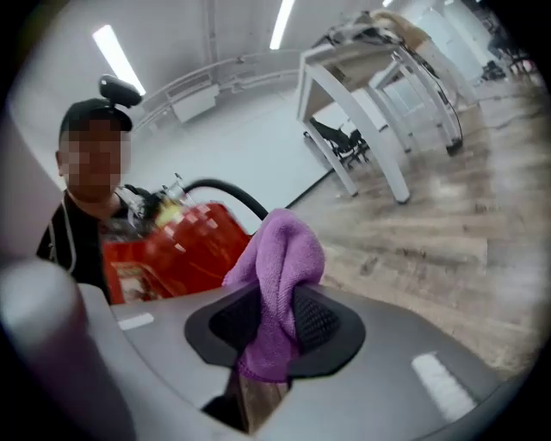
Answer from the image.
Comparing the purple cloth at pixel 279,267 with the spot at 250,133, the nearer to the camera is the purple cloth at pixel 279,267.
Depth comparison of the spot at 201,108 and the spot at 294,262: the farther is the spot at 201,108.
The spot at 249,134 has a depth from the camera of 254 cm.
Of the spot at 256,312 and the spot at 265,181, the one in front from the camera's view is the spot at 256,312.
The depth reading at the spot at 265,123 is 263 cm.
